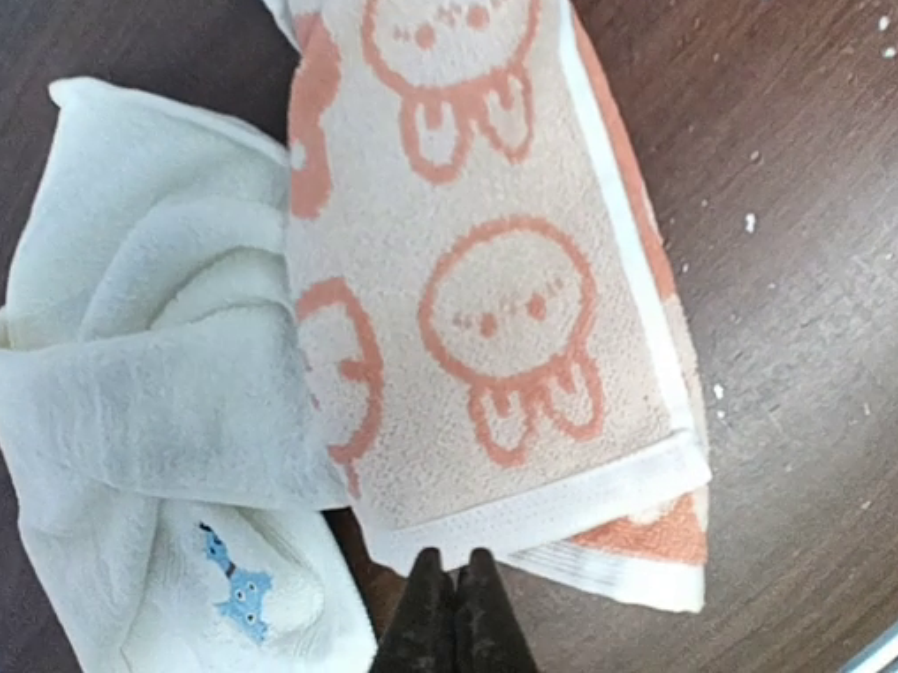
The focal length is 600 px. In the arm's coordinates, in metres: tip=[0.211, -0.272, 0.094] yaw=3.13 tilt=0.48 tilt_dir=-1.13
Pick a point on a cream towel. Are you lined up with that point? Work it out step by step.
Cream towel: at (136, 373)
Spot straight below the gripper: (504, 466)
Error right in the image: about -0.118 m
Error up in the image: about 0.019 m
Image right, in the arm's axes = (cos(yaw), sin(yaw)) = (cos(3.13), sin(3.13)) = (-1.000, 0.012)
Image up, in the arm's axes = (-sin(yaw), cos(yaw)) = (-0.012, -1.000)
Move = error right * image right + error up * image up = -0.118 * (-1.000, 0.012) + 0.019 * (-0.012, -1.000) = (0.118, -0.020) m
New position = tip + move = (0.211, -0.272) + (0.118, -0.020) = (0.329, -0.292) m
Distance to move = sqrt(0.118^2 + (-0.020)^2) = 0.120 m
Lined up (within 0.02 m)? 0.120 >= 0.02, so no
